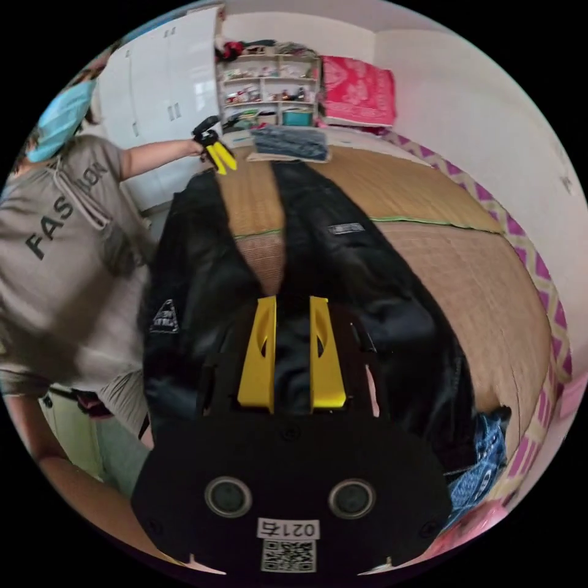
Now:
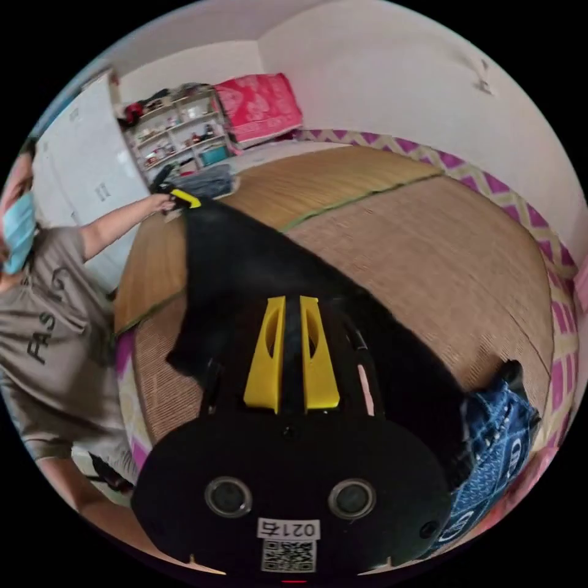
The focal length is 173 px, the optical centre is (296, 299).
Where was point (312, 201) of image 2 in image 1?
[403, 206]
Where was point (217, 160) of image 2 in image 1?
[299, 124]
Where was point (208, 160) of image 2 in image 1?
[289, 120]
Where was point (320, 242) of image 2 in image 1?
[410, 247]
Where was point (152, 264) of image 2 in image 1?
[230, 192]
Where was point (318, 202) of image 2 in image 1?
[408, 210]
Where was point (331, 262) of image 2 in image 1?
[418, 269]
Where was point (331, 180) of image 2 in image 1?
[417, 194]
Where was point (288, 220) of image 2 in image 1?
[384, 214]
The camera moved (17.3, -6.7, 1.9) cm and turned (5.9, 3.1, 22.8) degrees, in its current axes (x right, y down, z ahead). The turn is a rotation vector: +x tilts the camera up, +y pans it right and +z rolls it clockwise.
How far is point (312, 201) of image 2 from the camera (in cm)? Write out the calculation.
Same point in image 1: (403, 206)
Lens distortion: too large to triangulate
Estimated depth ≈ 60.3 cm
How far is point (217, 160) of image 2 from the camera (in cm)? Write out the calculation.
Same point in image 1: (299, 124)
Lens distortion: too large to triangulate
Estimated depth ≈ 204.4 cm
